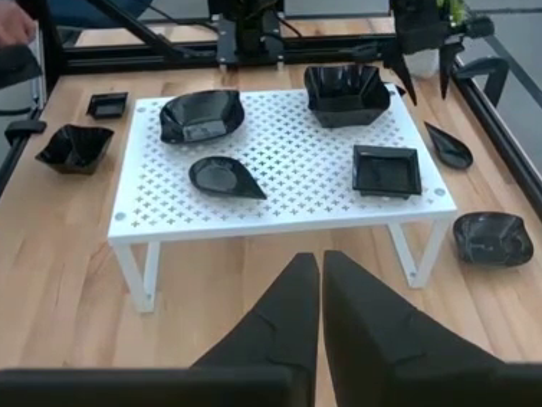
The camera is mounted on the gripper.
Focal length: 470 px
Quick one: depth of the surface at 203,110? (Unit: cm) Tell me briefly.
48.9 centimeters from the camera.

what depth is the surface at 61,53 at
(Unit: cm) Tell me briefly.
84.3 centimeters from the camera.

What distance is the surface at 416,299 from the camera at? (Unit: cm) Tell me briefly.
51.8 centimeters, roughly.

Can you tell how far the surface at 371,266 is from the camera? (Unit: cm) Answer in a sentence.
Its depth is about 55.4 centimeters.

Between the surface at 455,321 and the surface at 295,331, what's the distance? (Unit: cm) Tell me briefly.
48.6 centimeters or so.

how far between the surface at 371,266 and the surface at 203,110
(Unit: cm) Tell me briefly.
About 26.6 centimeters, straight-line.

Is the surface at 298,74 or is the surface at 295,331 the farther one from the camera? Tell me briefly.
Probably the surface at 298,74.

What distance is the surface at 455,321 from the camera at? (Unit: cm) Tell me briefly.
About 49.9 centimeters from the camera.

